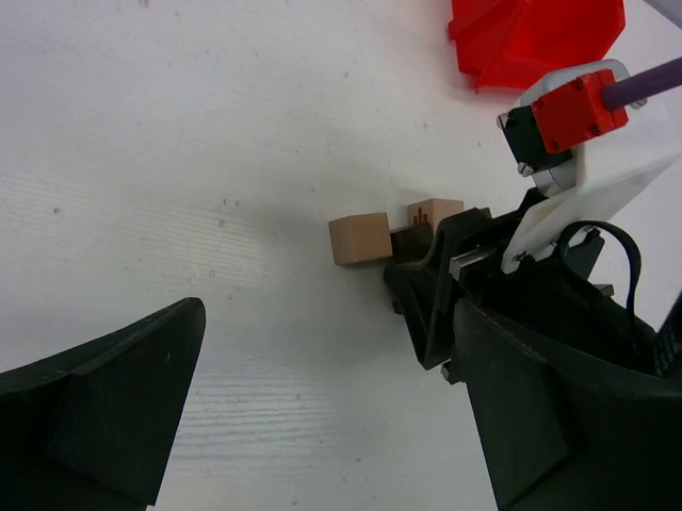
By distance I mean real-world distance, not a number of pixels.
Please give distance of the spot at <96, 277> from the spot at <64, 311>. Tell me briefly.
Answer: approx 0.02 m
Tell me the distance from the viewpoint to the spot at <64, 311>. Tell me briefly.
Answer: The depth is 0.21 m.
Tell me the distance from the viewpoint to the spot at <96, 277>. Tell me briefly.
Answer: Around 0.22 m.
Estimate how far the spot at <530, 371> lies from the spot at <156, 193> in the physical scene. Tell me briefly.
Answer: It comes to 0.22 m.
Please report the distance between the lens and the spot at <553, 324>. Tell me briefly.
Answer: Around 0.18 m.
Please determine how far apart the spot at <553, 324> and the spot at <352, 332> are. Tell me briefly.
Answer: approx 0.14 m
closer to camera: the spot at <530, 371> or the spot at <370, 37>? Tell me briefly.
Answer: Pretty sure it's the spot at <530, 371>.
